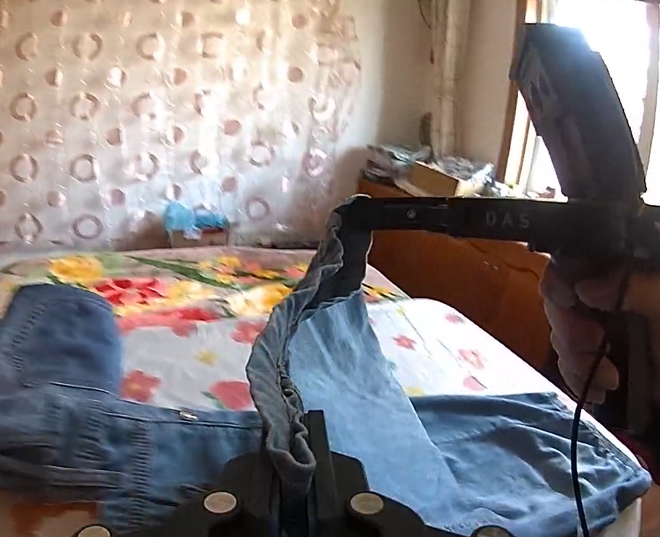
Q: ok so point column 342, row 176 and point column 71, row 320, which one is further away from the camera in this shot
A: point column 342, row 176
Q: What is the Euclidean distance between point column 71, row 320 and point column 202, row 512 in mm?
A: 378
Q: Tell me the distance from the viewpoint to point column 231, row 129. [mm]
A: 1903
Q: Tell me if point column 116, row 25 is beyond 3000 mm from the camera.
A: No.
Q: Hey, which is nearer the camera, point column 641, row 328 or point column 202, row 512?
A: point column 202, row 512
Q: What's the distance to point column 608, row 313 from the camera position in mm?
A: 161
